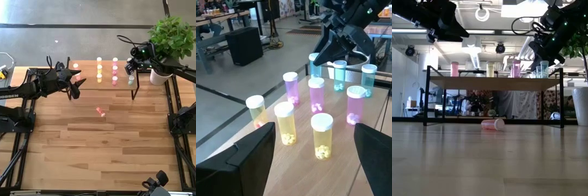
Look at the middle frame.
Right now, the pale green bottle seen at <315, 72> is 12.1 inches from the gripper tips.
